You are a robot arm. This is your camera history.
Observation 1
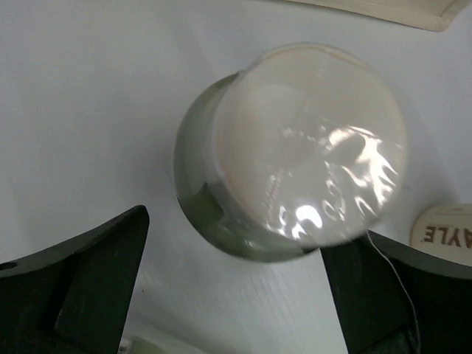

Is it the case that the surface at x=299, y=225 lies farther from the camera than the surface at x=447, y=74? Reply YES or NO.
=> NO.
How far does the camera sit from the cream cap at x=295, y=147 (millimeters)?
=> 66 millimeters.
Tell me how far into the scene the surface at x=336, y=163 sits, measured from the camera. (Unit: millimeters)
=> 68 millimeters.
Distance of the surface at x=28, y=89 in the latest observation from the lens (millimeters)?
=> 200 millimeters.
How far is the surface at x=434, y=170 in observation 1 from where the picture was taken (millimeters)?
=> 247 millimeters.
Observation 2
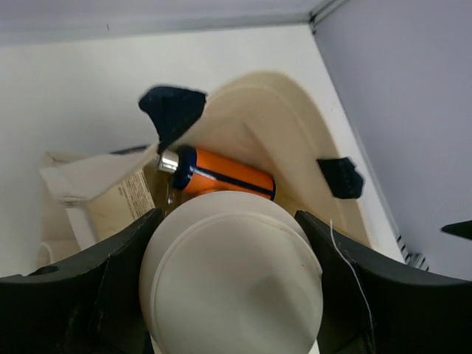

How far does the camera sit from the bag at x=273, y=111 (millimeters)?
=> 242 millimeters.
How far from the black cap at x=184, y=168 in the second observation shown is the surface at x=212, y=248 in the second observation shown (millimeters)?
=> 242 millimeters.
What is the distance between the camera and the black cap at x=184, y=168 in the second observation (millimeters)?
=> 319 millimeters.
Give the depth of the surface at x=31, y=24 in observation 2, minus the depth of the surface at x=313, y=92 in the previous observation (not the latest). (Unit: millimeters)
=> 270 millimeters.
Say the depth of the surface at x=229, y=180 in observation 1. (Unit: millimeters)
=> 64 millimeters.
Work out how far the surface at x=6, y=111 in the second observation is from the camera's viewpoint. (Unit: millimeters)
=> 314 millimeters.
